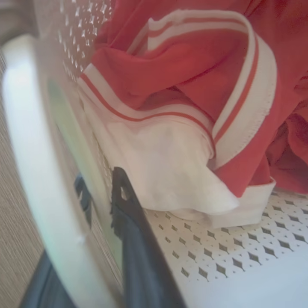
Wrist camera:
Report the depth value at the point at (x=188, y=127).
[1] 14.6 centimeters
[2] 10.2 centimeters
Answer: 1
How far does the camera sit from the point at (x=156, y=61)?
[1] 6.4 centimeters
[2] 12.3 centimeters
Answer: 2
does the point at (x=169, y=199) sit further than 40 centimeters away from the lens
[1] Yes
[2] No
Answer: 2
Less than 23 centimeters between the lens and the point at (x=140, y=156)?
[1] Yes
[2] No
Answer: 1
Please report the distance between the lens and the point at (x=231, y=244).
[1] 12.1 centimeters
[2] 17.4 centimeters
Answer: 2
